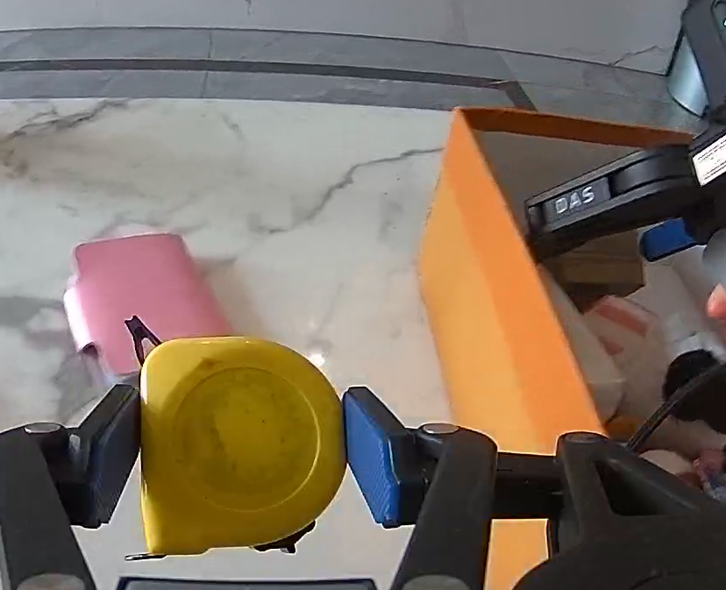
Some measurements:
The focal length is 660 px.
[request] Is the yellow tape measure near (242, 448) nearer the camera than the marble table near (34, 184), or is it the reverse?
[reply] yellow tape measure
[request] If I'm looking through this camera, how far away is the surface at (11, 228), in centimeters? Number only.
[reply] 38.2
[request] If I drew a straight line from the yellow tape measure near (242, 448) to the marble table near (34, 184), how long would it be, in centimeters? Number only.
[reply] 37.2
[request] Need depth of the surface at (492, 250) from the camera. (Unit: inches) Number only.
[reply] 11.4
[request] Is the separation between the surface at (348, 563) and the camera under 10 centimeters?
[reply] no
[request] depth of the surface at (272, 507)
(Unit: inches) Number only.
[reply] 4.8
